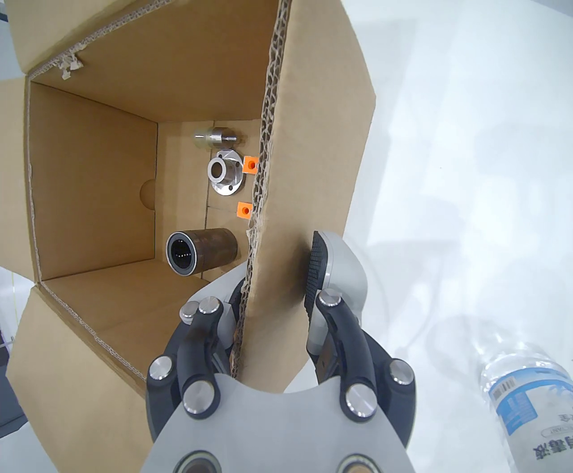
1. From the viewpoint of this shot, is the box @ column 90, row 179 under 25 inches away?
Yes.
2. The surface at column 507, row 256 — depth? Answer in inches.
6.6 inches.
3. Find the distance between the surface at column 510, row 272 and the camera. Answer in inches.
6.6 inches.
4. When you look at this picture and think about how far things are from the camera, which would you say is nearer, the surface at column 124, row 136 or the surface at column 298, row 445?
The surface at column 298, row 445.
